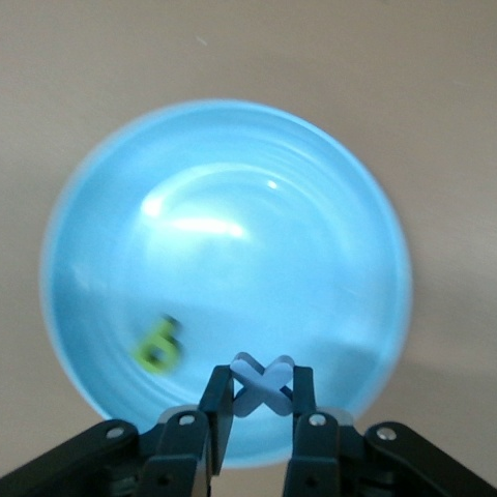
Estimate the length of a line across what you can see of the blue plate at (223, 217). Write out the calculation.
True size ~ 19.8 cm
Edge pixels: (42, 275), (405, 248)
Size in the image = sqrt((405 - 42)**2 + (275 - 248)**2) = 364 px
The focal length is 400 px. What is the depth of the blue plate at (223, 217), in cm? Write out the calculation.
Distance = focal length * true size / size in the image = 400 * 19.8 / 364 = 21.8 cm
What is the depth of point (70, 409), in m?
0.252
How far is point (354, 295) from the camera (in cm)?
23.0
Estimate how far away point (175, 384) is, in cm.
23.8
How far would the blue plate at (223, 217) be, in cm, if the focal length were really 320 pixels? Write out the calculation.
Distance = focal length * true size / size in the image = 320 * 19.8 / 364 = 17.4 cm
